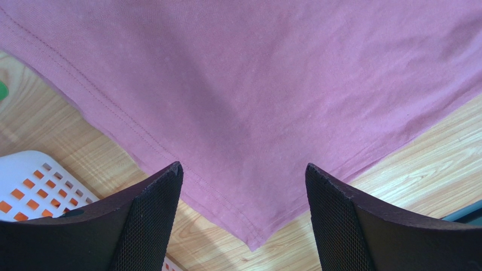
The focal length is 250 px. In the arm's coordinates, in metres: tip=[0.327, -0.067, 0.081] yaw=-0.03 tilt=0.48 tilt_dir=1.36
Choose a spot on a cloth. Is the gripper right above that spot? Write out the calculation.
Cloth: at (250, 87)
Spot straight below the gripper: (235, 126)
Offset right in the image ≈ 0.012 m
Offset up in the image ≈ 0.034 m
Image right, in the arm's axes = (cos(yaw), sin(yaw)) = (cos(-0.03), sin(-0.03)) = (1.000, -0.030)
Image up, in the arm's axes = (-sin(yaw), cos(yaw)) = (0.030, 1.000)
Move = offset right · image right + offset up · image up = 0.012 · (1.000, -0.030) + 0.034 · (0.030, 1.000) = (0.013, 0.034) m
Target = tip + move = (0.327, -0.067) + (0.013, 0.034) = (0.340, -0.033) m
Distance to move = √(0.013² + 0.034²) = 0.036 m
Lined up (within 0.02 m)? 0.036 ≥ 0.02, so no
